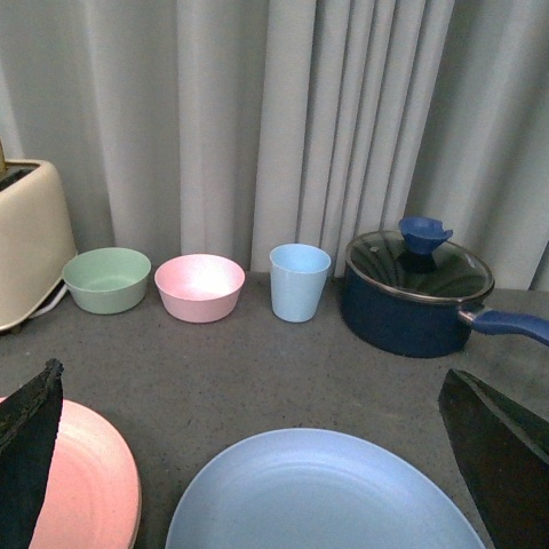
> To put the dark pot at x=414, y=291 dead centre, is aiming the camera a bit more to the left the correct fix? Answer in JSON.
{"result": "no"}
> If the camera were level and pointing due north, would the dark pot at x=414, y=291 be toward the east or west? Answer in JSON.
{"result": "east"}
